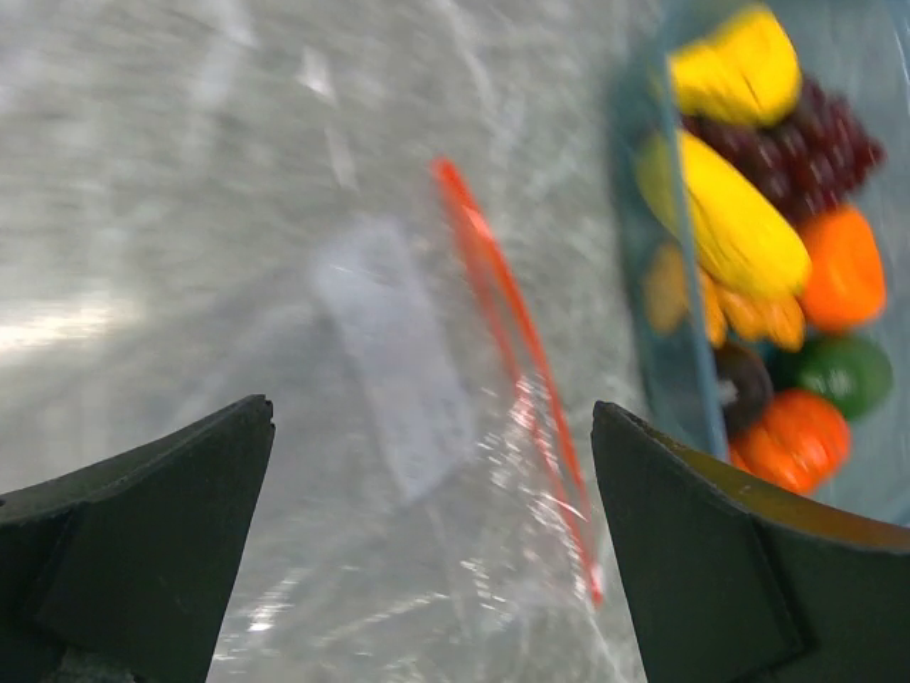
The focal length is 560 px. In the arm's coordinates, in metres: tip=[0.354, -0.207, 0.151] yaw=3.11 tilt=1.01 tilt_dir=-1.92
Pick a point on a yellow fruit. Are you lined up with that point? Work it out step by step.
Yellow fruit: at (750, 249)
Spot straight below the gripper: (316, 393)
Offset right in the picture ≈ 0.217 m
Offset up in the picture ≈ 0.079 m
Picture right, in the arm's axes = (cos(yaw), sin(yaw)) = (cos(3.11), sin(3.11)) = (-1.000, 0.032)
Picture up, in the arm's axes = (-sin(yaw), cos(yaw)) = (-0.032, -1.000)
Move = offset right × picture right + offset up × picture up = 0.217 × (-1.000, 0.032) + 0.079 × (-0.032, -1.000) = (-0.220, -0.072) m
Goal = tip + move = (0.354, -0.207) + (-0.220, -0.072) = (0.134, -0.279) m
Length of the move = √((-0.220)² + (-0.072)²) = 0.231 m
Lined up (within 0.02 m)? 0.231 ≥ 0.02, so no
